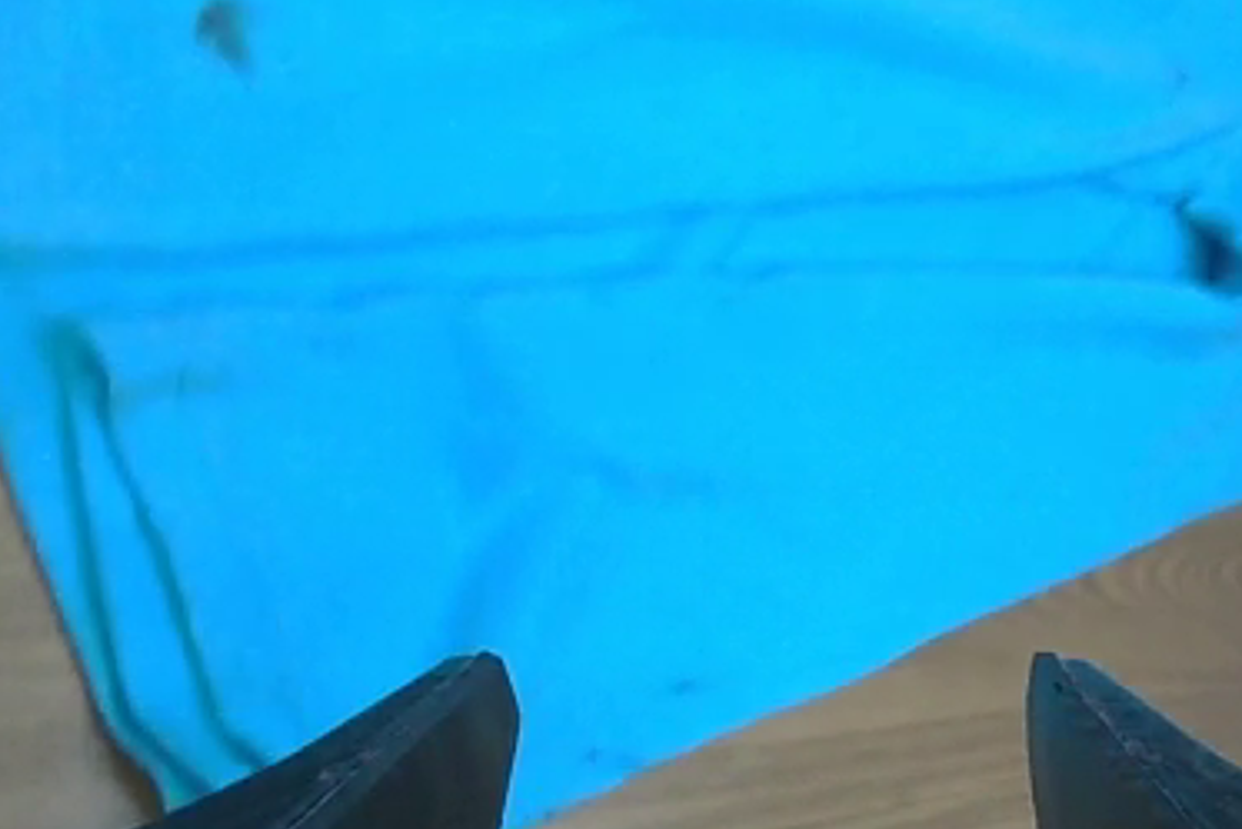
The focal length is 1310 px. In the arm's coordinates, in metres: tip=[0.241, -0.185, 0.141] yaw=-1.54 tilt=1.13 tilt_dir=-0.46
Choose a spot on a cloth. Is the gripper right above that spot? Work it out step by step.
Cloth: at (657, 244)
Spot straight below the gripper: (309, 652)
Offset right in the picture ≈ 0.076 m
Offset up in the picture ≈ 0.088 m
Picture right, in the arm's axes = (cos(yaw), sin(yaw)) = (cos(-1.54), sin(-1.54)) = (0.031, -1.000)
Picture up, in the arm's axes = (-sin(yaw), cos(yaw)) = (1.000, 0.031)
Move = offset right * picture right + offset up * picture up = 0.076 * (0.031, -1.000) + 0.088 * (1.000, 0.031) = (0.090, -0.073) m
New position = tip + move = (0.241, -0.185) + (0.090, -0.073) = (0.331, -0.258) m
Length of the move = sqrt(0.090^2 + (-0.073)^2) = 0.116 m
Lined up (within 0.02 m)? 0.116 >= 0.02, so no
